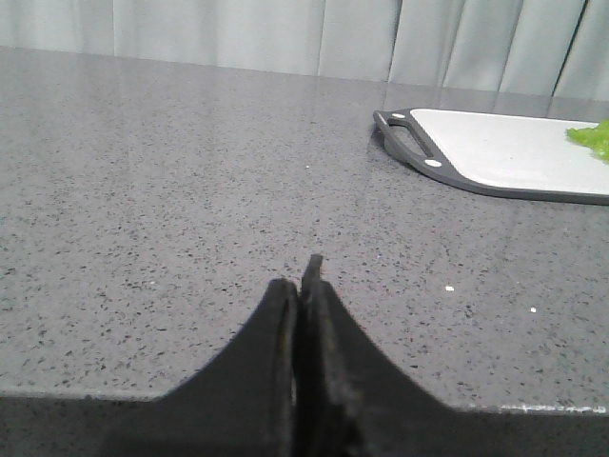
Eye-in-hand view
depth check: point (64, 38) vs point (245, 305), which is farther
Point (64, 38)
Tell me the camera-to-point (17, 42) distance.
714mm
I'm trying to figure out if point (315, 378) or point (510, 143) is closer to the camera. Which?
Point (315, 378)
